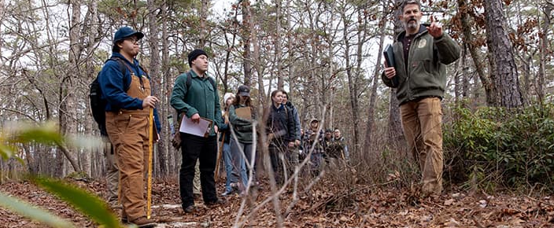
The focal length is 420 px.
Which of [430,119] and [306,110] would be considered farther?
[306,110]

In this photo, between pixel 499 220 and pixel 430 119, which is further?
pixel 430 119

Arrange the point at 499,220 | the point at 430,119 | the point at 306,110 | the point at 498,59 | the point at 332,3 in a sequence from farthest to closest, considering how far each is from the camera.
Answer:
the point at 306,110 → the point at 332,3 → the point at 498,59 → the point at 430,119 → the point at 499,220

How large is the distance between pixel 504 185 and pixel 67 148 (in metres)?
4.98

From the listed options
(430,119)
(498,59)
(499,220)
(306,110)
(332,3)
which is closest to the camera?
(499,220)

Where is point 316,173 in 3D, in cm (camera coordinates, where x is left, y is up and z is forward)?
(-50, -76, 539)

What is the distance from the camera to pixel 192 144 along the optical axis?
4797 mm

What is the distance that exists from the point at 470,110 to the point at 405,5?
2.26 m

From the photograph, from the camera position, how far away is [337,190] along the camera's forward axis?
399 cm

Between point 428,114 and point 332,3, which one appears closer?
point 428,114

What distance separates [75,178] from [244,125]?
3.97 metres

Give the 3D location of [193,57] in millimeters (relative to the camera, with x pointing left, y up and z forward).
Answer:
(1020, 683, 5072)

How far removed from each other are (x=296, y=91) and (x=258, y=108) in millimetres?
26687

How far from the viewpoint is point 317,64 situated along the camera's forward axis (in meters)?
20.2

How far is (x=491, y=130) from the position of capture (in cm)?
496

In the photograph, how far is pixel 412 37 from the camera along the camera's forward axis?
4458mm

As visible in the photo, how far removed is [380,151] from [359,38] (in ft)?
62.7

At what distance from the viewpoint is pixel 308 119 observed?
96.7 ft

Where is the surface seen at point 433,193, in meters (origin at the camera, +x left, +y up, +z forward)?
(-1.48, -0.75, 4.05)

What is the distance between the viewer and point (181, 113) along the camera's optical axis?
482cm

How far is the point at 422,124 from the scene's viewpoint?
4.26 m

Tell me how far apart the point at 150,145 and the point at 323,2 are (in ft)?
60.0

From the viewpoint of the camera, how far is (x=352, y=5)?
2088cm
